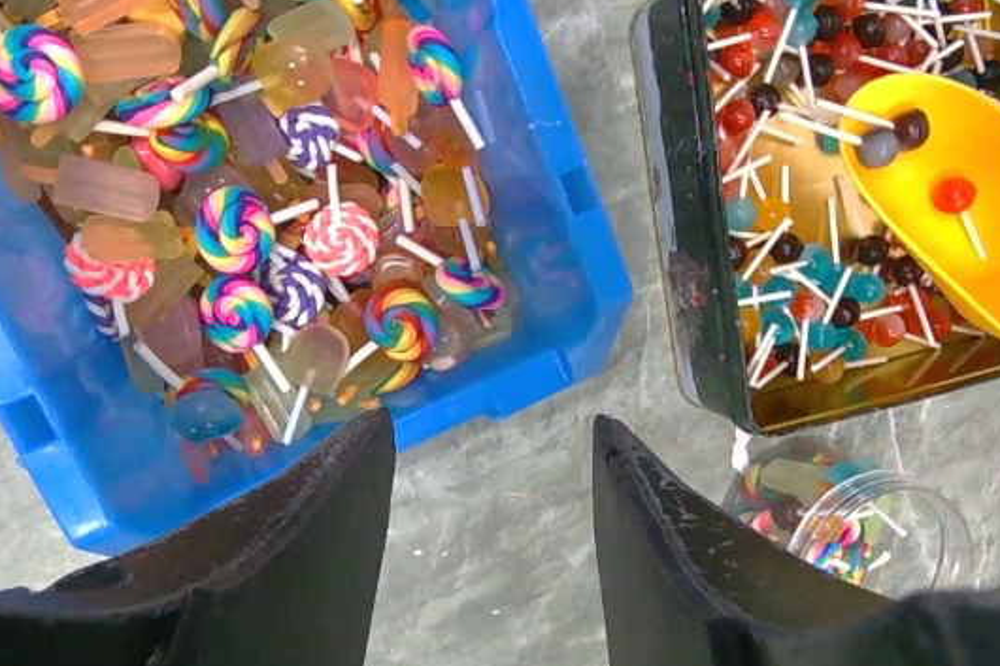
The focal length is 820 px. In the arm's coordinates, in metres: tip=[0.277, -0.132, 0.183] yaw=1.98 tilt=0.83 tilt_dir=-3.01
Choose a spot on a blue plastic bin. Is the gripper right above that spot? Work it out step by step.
Blue plastic bin: at (83, 425)
Spot straight below the gripper: (392, 350)
Gap right in the image: about -0.083 m
Gap up in the image: about -0.010 m
Image right, in the arm's axes = (cos(yaw), sin(yaw)) = (cos(1.98), sin(1.98)) = (-0.398, 0.917)
Image up, in the arm's axes = (-sin(yaw), cos(yaw)) = (-0.917, -0.398)
Move = gap right * image right + gap up * image up = -0.083 * (-0.398, 0.917) + (-0.010) * (-0.917, -0.398) = (0.042, -0.072) m
Target = tip + move = (0.277, -0.132) + (0.042, -0.072) = (0.319, -0.204) m
Length of the move = sqrt(0.042^2 + (-0.072)^2) = 0.083 m
Lined up (within 0.02 m)? 0.083 >= 0.02, so no
